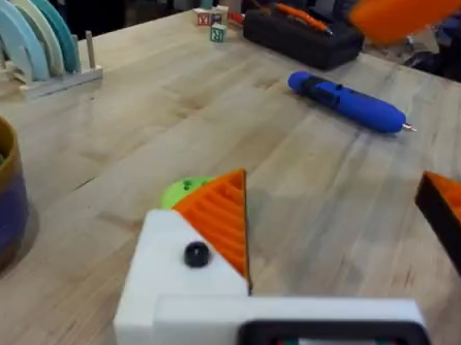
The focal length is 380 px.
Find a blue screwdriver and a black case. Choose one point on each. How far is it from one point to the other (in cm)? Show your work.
Blue screwdriver: pixel (356, 104), depth ≈ 60.0 cm
Black case: pixel (324, 51), depth ≈ 78.2 cm
Gap in the image plane ≈ 14.1 cm
Depth gap = 78.2 - 60.0 = 18.2 cm
Total distance = sqrt(gap in the image plane^2 + depth gap^2) = sqrt(14.1^2 + 18.2^2) = 23.0 cm
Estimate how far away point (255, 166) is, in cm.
48.0
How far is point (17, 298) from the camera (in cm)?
29.3
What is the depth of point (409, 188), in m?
0.493
